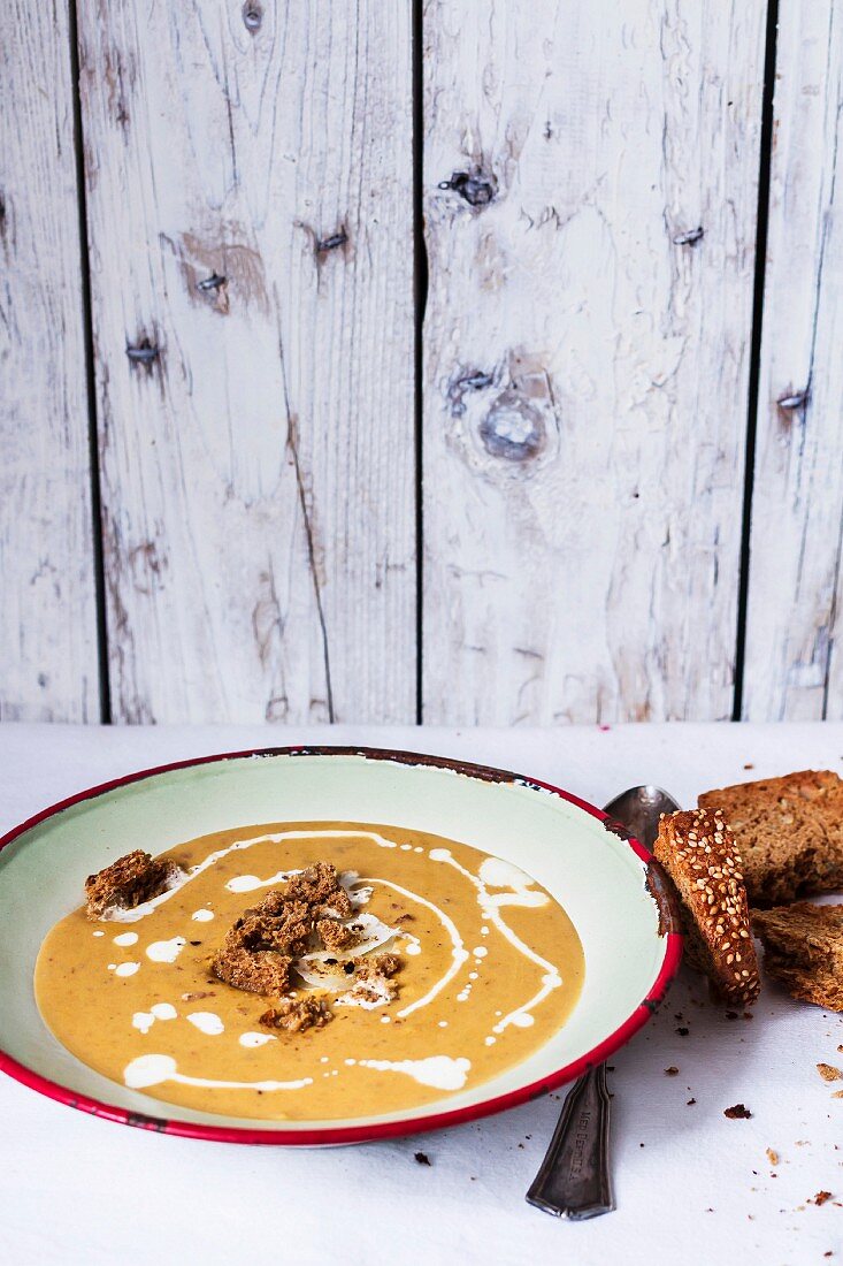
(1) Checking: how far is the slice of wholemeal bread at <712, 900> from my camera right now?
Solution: 654 mm.
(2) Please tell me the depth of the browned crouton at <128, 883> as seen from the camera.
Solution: 684 mm.
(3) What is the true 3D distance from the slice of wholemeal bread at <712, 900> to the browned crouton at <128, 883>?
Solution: 207 mm.
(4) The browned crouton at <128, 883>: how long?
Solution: 34 mm.
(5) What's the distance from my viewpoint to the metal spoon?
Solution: 612 mm.
